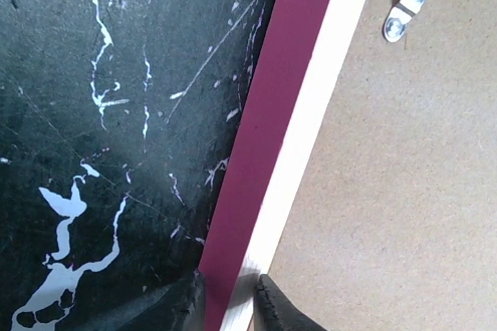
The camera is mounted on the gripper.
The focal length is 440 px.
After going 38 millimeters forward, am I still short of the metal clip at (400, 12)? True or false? True
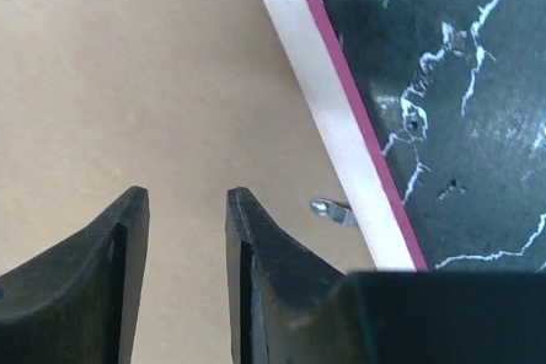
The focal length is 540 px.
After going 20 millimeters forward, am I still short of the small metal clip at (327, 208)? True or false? True
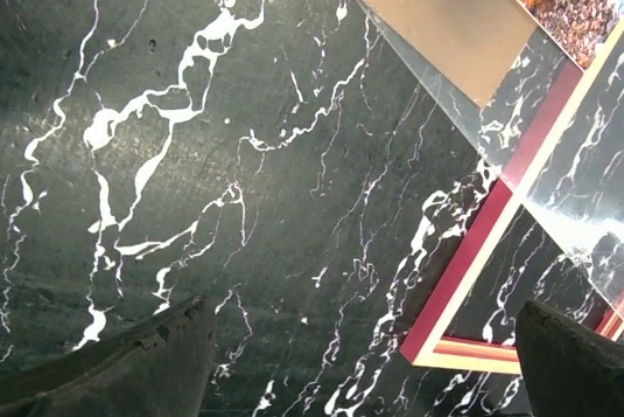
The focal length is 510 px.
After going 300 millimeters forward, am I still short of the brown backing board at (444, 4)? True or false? False
